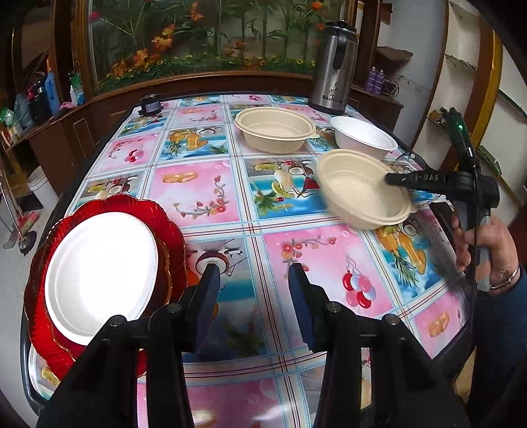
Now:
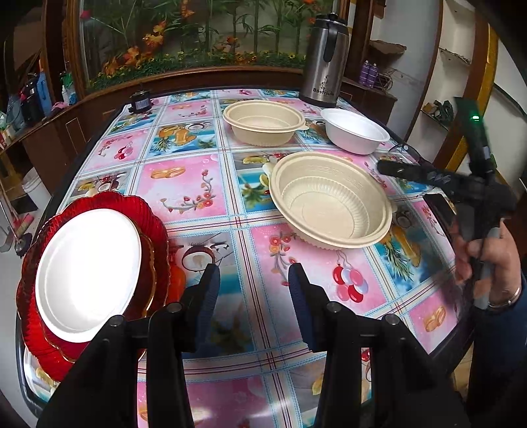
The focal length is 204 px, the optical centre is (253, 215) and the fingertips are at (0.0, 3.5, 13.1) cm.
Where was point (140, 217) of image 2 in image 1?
[155, 222]
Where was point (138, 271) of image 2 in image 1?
[154, 275]
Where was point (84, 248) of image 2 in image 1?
[96, 250]
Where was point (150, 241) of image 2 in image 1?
[165, 246]
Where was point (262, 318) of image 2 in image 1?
[275, 322]
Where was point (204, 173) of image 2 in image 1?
[216, 179]
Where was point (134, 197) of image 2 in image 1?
[149, 201]
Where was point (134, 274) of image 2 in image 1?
[150, 279]
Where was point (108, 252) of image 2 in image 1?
[121, 255]
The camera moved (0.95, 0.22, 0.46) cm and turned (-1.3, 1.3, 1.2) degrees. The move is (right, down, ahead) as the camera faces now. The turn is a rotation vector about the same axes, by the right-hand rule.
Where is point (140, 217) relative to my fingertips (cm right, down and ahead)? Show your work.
Match in image 1: (155, 222)
Lens distortion: too large to triangulate
Depth ~ 17.5 cm
Right of the camera ~ -10.9 cm
Down from the camera ~ 0.2 cm
From the fingertips = (right, down, depth) - fingertips = (-10.9, 0.2, 17.5) - (0.0, 3.5, 13.1) = (-10.9, -3.3, 4.4) cm
Between the fingers? no
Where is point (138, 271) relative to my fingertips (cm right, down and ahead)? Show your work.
Match in image 1: (154, 275)
Lens distortion: too large to triangulate
Depth ~ 12.8 cm
Right of the camera ~ -8.4 cm
Down from the camera ~ 4.0 cm
From the fingertips = (right, down, depth) - fingertips = (-8.4, 4.0, 12.8) - (0.0, 3.5, 13.1) = (-8.4, 0.5, -0.3) cm
Between the fingers? no
